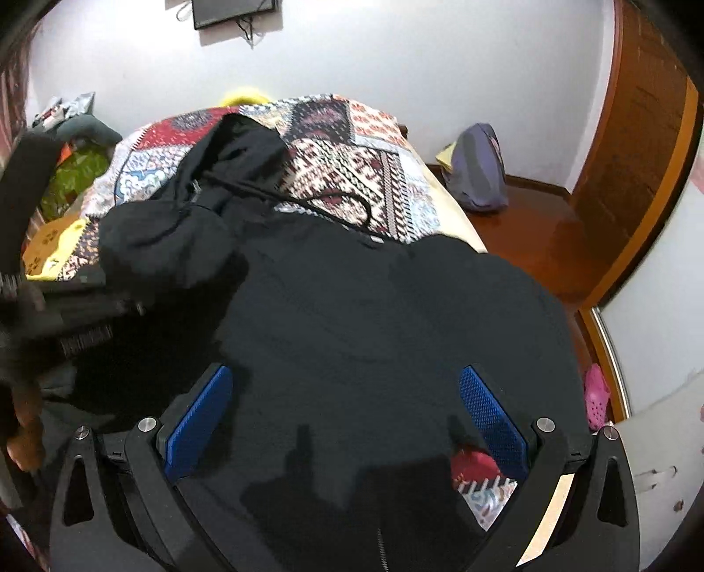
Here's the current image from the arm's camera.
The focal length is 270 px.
distance from camera to the point at (x=456, y=242)?
26.2 centimetres
Tell me how far into the scene the point at (x=299, y=83) sits, measured from the camera.
99.5 centimetres
what is distance of the point at (x=177, y=179) to the camera
32.7 centimetres
what depth is the point at (x=505, y=196) at
113.8 centimetres
